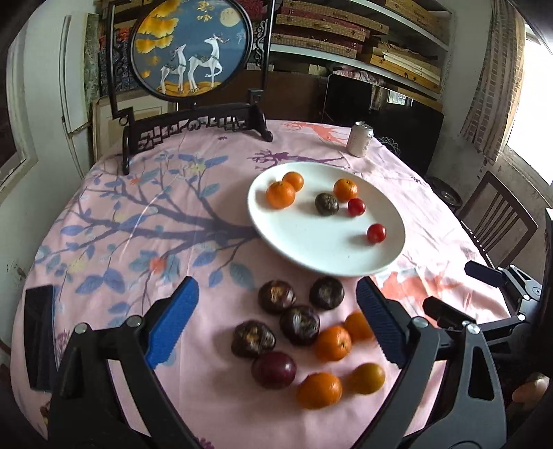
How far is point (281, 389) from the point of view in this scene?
15.3 centimetres

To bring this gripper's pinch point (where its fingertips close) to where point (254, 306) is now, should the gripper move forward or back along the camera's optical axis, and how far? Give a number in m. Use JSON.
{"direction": "forward", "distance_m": 0.088}

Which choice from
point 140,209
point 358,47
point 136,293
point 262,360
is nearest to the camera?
point 262,360

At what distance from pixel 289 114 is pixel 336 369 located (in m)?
1.23

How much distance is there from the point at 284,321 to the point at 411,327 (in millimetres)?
148

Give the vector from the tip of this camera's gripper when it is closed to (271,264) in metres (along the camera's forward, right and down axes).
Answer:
(0.133, -0.006, 0.022)

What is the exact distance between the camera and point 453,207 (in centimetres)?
104.9

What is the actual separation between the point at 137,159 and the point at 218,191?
0.874 ft

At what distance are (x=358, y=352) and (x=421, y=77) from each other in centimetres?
165.7

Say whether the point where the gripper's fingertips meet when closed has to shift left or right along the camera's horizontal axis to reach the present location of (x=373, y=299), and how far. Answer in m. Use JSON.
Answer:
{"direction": "right", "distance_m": 0.048}

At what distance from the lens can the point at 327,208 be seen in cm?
32.3

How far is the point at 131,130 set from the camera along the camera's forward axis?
0.38m

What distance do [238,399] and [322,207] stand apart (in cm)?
28.2

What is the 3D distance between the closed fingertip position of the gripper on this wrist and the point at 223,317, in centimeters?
11.5

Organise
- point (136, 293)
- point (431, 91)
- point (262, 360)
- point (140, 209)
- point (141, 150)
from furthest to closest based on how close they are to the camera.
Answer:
1. point (431, 91)
2. point (141, 150)
3. point (140, 209)
4. point (136, 293)
5. point (262, 360)

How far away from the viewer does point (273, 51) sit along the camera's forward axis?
96.0 cm

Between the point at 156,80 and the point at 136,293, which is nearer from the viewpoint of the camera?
the point at 136,293

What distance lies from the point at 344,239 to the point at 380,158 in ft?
1.29

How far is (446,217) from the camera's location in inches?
14.99

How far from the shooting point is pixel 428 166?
1.32m

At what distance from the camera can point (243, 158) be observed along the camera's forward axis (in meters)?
0.45

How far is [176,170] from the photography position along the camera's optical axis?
39.1cm

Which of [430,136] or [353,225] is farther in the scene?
[430,136]

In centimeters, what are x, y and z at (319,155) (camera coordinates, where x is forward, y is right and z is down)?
(50.6, 10.7, -15.8)

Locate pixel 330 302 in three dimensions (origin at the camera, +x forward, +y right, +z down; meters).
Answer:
(0.215, 0.059, 0.091)

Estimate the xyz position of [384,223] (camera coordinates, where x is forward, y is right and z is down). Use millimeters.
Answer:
(329, 184, 8)

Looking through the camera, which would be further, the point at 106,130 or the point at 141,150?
the point at 106,130
